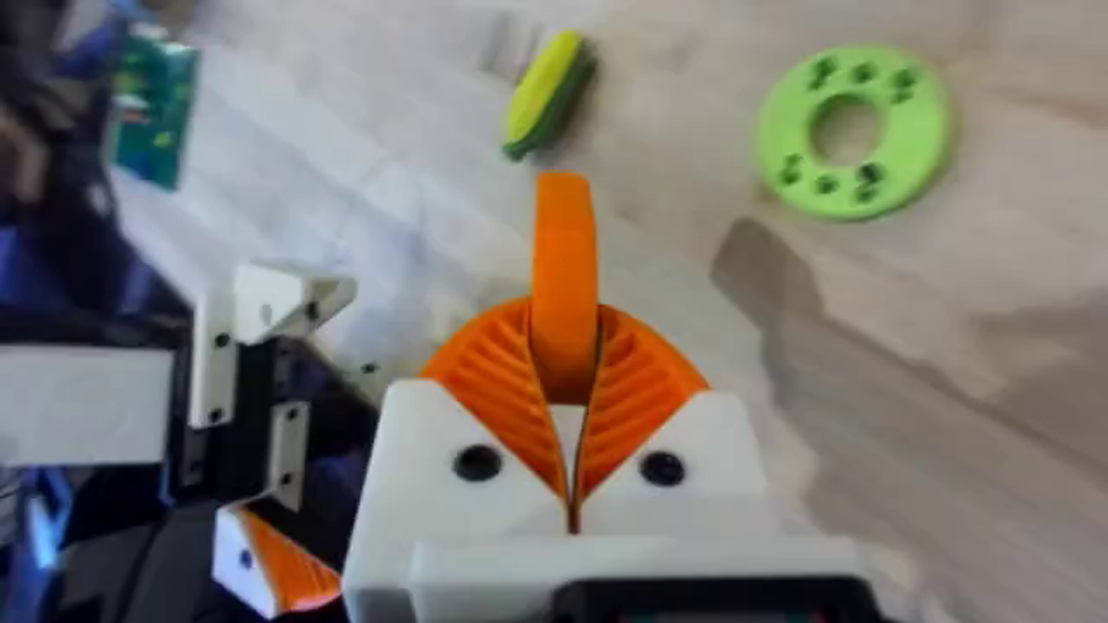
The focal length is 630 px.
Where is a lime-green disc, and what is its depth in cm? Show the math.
Location: (871, 75)
Endpoints: (854, 47), (854, 218)
Size in pixels = 218 - 47 = 171 px
Physical size ~ 8.6 cm
Depth = focal length * physical size / size in pixels = 630 * 8.6 / 171 = 31.7 cm
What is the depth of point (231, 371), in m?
0.320
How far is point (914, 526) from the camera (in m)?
0.307
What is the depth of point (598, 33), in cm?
41.7
